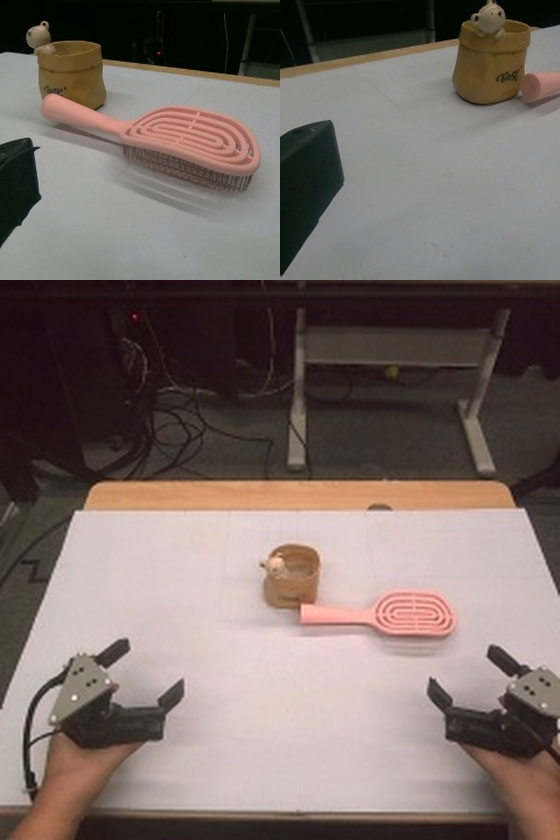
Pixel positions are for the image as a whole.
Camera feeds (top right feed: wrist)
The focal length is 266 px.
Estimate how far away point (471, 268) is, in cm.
14.9
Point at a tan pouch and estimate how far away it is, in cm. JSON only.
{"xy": [492, 60], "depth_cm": 27.3}
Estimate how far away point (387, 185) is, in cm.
20.0
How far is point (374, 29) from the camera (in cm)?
161.7
